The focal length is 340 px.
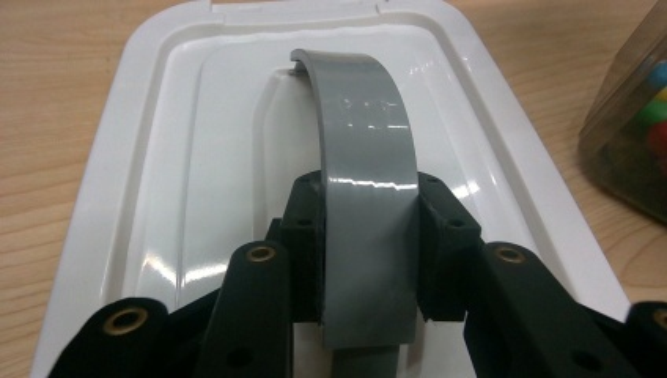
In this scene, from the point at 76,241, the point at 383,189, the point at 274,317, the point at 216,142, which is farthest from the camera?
the point at 216,142

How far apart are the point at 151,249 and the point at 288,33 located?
0.492 ft

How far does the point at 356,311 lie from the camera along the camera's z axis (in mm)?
85

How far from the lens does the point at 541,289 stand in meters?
0.062

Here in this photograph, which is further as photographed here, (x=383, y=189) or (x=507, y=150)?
(x=507, y=150)

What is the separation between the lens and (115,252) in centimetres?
13.7

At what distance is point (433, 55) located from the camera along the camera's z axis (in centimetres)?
21.2

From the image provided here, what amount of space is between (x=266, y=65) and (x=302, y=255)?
5.91 inches

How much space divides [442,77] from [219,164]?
137 mm

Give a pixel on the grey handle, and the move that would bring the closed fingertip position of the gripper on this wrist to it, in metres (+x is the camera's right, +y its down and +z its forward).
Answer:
(367, 158), offset (-0.001, -0.016, -0.024)

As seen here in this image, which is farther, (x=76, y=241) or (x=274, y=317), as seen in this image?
(x=76, y=241)

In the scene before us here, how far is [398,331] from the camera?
0.088 m

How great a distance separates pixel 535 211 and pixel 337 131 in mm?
111

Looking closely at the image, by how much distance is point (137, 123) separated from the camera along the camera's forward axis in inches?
6.60

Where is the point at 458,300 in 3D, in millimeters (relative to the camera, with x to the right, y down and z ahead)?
(29, 26, 80)

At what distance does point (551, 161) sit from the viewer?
0.550 ft

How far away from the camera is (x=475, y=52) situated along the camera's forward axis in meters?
0.207

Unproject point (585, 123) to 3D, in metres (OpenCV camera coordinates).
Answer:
(0.133, -0.035, 0.178)

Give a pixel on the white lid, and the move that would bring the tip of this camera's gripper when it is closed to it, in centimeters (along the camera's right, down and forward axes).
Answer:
(110, 205), offset (-10.5, -0.1, 3.1)
